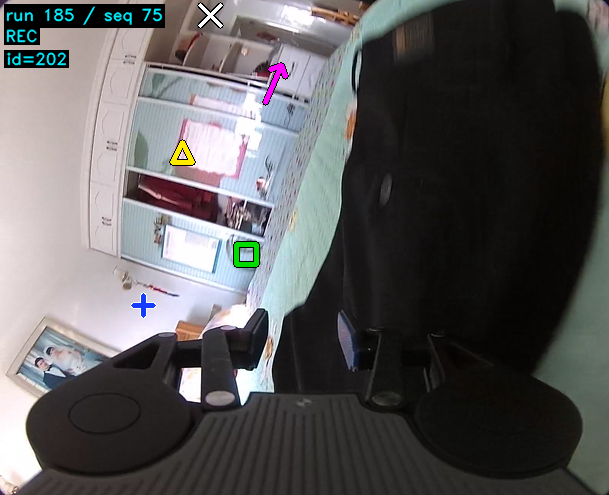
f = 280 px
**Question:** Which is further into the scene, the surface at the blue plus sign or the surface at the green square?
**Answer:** surface at the green square

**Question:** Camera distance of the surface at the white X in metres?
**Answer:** 2.16

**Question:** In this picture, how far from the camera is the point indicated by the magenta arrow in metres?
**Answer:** 1.99

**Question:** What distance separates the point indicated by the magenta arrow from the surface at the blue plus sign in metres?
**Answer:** 2.50

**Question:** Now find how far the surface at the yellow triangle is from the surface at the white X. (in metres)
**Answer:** 1.64

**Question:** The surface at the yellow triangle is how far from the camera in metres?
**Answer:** 2.30

